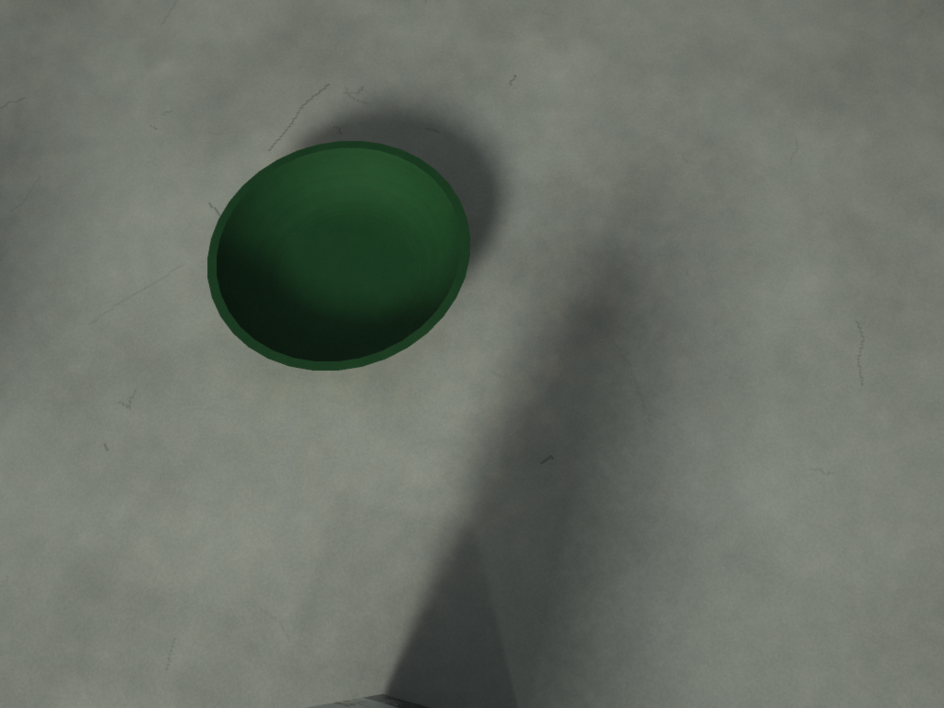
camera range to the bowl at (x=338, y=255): 10.2 inches
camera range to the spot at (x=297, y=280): 10.1 inches
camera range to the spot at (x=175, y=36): 12.2 inches
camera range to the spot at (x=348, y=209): 10.5 inches
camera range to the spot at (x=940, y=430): 9.1 inches
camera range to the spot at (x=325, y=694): 8.2 inches
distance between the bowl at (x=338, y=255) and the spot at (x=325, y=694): 5.5 inches
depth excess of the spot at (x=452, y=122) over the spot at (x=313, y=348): 1.7 inches
